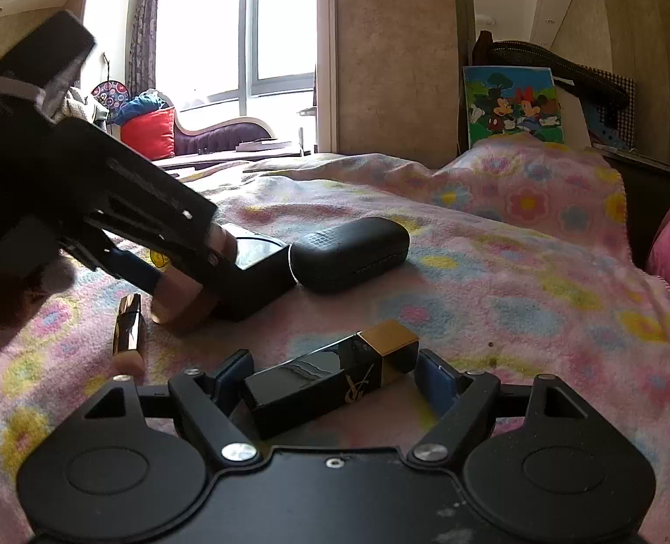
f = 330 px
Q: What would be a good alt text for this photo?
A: A black gripper holds a small box above a flowered blanket, with another robotic device at the left and a bright window behind.
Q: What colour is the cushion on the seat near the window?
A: Red
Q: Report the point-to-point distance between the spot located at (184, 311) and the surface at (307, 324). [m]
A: 0.069 m
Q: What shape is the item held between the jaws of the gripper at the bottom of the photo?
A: It is a long, narrow box shape with straight edges.
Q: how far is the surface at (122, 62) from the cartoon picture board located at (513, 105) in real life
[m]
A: 2.710 m
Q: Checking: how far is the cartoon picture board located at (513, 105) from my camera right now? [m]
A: 0.641 m
